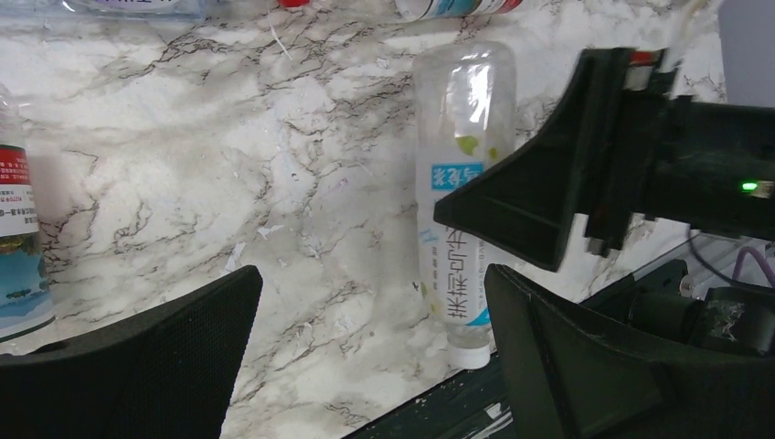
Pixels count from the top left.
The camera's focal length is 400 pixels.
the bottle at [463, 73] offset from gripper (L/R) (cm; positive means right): 5.0
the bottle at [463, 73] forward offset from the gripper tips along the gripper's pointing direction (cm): 12.9
